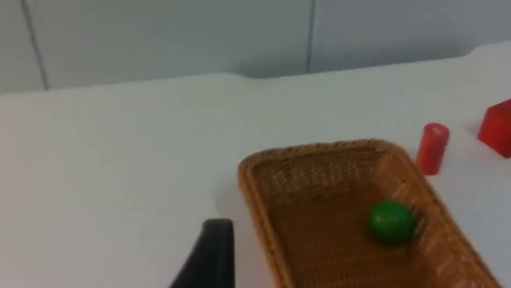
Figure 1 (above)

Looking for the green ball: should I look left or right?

right

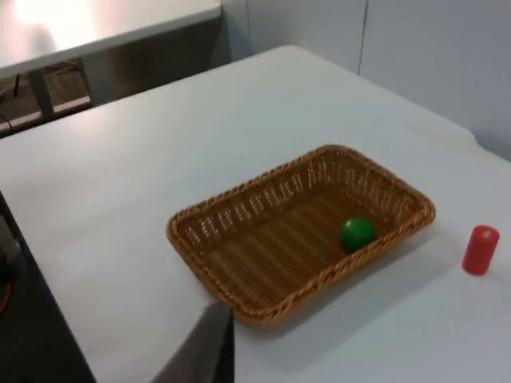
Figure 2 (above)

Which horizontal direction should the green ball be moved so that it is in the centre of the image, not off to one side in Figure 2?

left

